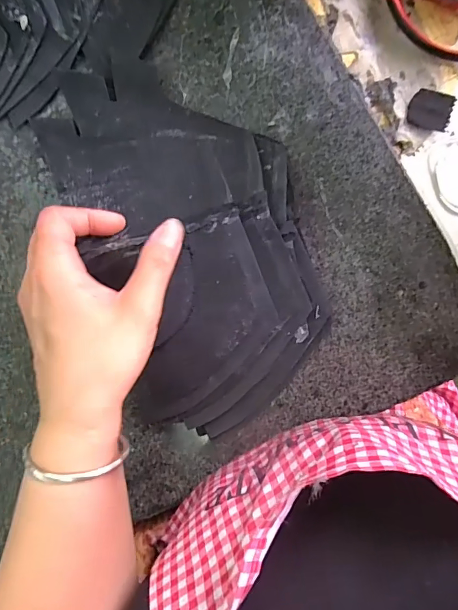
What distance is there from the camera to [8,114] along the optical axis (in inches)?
13.28

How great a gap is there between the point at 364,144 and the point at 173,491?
0.30 meters

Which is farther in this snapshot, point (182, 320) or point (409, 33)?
point (409, 33)

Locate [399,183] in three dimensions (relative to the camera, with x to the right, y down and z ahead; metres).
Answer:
(0.124, -0.088, 0.308)

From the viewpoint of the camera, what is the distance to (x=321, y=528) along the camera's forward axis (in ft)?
0.69

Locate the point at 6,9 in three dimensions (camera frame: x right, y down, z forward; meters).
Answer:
(-0.164, -0.218, 0.312)

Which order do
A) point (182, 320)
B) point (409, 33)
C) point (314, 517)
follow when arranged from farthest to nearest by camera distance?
point (409, 33) > point (182, 320) > point (314, 517)

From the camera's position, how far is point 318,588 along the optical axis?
19.1 centimetres

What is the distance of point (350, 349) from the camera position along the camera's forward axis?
31.8 centimetres

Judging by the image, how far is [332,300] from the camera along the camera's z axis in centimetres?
31.8

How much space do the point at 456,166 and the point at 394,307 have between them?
0.12m

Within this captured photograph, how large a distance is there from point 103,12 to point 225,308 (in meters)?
0.24

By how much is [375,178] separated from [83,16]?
25.0 cm

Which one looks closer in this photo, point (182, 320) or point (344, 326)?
point (182, 320)

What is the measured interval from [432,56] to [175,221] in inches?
9.33

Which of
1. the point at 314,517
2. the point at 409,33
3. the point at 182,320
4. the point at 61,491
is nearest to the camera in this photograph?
the point at 314,517

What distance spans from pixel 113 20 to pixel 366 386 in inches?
13.14

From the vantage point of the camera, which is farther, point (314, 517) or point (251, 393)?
point (251, 393)

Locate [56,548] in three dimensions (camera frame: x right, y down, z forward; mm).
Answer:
(-96, 135, 234)

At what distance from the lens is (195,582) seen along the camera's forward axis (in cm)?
20.9

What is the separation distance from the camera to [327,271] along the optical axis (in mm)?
318

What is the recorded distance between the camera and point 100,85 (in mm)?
307

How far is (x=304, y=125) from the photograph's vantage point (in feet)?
1.03
